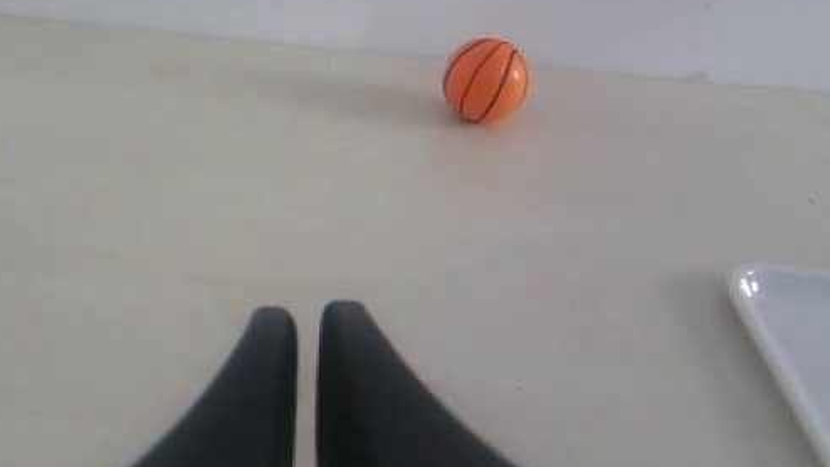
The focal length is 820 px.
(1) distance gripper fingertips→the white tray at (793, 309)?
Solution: 41.9 cm, roughly.
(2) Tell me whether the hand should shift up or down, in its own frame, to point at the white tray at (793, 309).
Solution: Go down.
